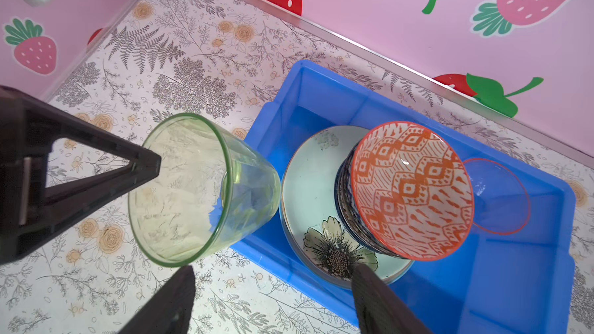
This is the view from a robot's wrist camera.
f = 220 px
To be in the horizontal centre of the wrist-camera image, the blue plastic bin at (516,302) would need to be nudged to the left.
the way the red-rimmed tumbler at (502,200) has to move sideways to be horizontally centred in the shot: left.
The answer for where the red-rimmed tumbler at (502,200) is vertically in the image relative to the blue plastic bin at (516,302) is up.
